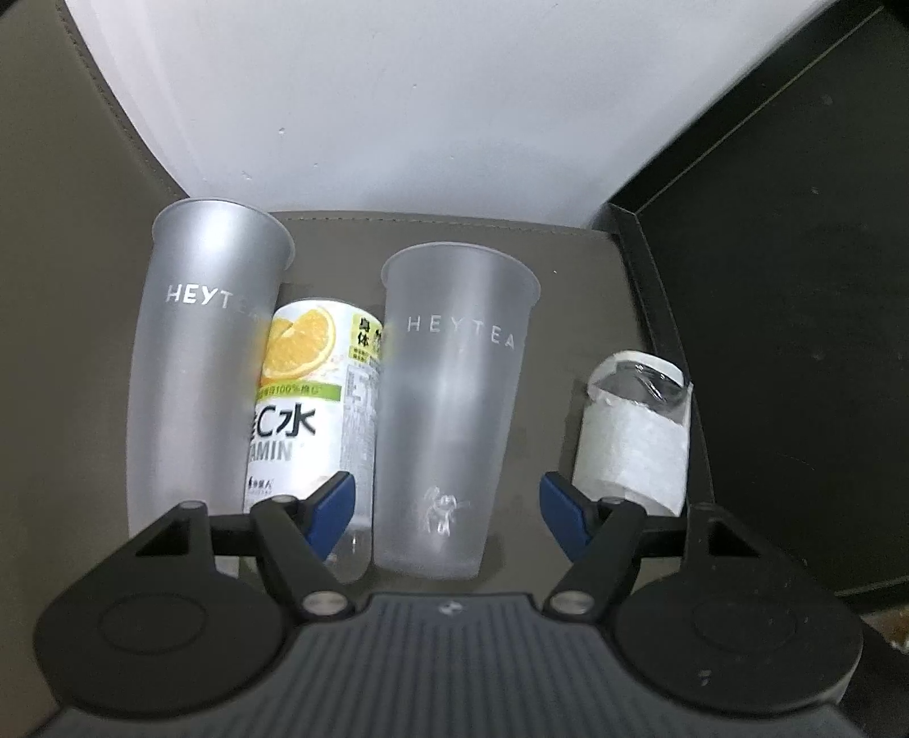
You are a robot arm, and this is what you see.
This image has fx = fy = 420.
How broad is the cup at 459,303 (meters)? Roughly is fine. Width-wise, the cup at 459,303 comes in at 0.06 meters.
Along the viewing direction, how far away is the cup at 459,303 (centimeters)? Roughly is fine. The cup at 459,303 lies at roughly 19 centimeters from the camera.
